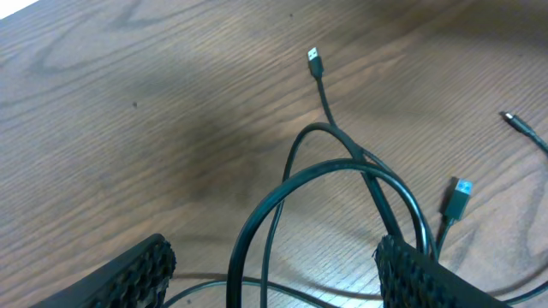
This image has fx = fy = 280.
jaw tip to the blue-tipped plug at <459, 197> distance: 0.24 metres.
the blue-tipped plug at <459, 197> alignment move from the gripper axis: 0.18 metres to the right, 0.08 metres down.
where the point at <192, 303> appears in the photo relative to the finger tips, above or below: Below.
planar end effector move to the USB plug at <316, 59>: 0.05 metres to the right, 0.03 metres up.
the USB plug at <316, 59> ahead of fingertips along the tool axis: 0.26 metres.
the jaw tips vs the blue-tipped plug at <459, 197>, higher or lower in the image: Lower.
